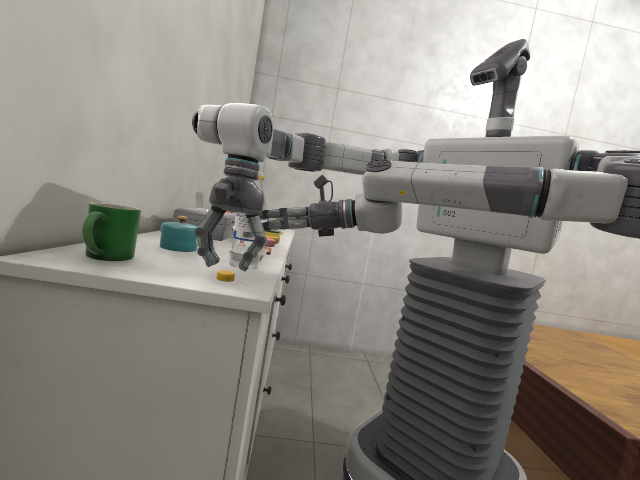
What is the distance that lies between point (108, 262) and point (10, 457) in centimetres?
33.6

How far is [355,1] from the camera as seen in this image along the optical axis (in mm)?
1996

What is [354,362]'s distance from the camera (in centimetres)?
207.4

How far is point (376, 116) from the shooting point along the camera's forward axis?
2.08 metres

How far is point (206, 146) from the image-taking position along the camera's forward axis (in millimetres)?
1335

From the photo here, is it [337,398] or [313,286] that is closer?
[337,398]

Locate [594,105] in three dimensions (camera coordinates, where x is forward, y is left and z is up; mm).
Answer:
(2150, -1888, 925)

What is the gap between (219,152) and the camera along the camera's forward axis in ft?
5.04

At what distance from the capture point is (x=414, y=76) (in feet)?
6.77

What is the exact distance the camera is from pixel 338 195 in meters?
2.12

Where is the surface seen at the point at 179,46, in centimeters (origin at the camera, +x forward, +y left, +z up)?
(94.7, 42.6, 58.6)

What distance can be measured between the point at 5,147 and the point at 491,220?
3.232ft

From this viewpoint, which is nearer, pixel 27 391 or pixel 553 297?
pixel 27 391

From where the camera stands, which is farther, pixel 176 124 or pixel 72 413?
pixel 176 124

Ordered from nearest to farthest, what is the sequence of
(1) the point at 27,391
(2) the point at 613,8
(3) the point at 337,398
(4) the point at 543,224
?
(1) the point at 27,391, (4) the point at 543,224, (3) the point at 337,398, (2) the point at 613,8

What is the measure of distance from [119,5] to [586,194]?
92.1 centimetres

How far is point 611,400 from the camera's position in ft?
4.05

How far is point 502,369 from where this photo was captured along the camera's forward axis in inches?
30.47

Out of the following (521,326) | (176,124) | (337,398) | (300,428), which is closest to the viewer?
(521,326)

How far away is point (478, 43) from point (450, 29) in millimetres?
210

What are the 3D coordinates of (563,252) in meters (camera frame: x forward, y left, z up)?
(2.248, -1.751, -0.090)

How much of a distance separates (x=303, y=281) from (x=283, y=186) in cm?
66.3

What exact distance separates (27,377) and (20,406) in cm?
5.0
